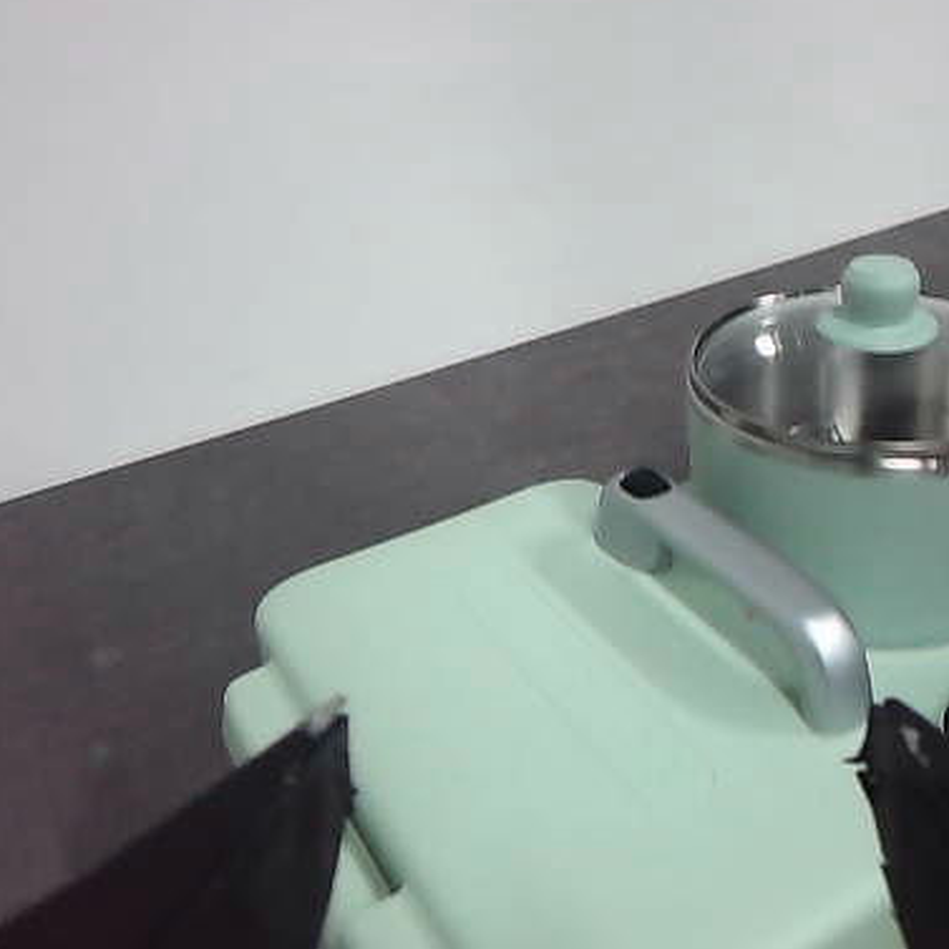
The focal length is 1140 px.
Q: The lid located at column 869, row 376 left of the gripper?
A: No.
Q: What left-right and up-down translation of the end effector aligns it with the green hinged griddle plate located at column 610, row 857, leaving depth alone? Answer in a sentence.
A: Move 0.1 centimeters to the left and 15.4 centimeters down to align with the green hinged griddle plate located at column 610, row 857.
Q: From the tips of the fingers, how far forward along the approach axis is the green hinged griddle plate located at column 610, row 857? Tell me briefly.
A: About 16.9 centimeters.
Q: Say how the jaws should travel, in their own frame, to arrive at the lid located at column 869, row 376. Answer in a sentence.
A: Measured from the fingertips in the end effector's frame, the lid located at column 869, row 376 lies 10.8 centimeters to the right, 6.2 centimeters down and 35.9 centimeters forward.
